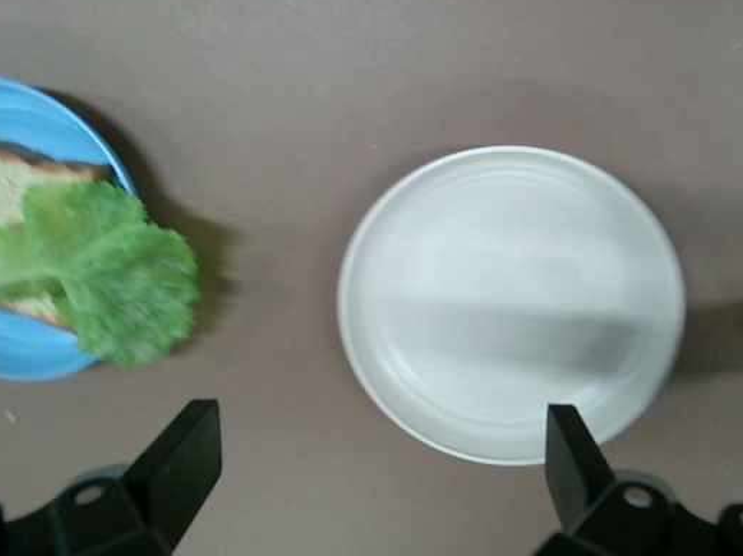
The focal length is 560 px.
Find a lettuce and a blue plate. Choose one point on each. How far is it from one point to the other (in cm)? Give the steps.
Lettuce: pixel (117, 275), depth ≈ 33.6 cm
Blue plate: pixel (6, 346), depth ≈ 38.5 cm
Difference in the image plane ≈ 11.9 cm
Depth difference = 38.5 - 33.6 = 4.9 cm
Total distance = √(difference in the image plane² + depth difference²) = √(11.9² + 4.9²) = 12.9 cm
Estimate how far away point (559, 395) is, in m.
0.35
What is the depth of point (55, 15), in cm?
34.7
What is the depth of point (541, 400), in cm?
35.2
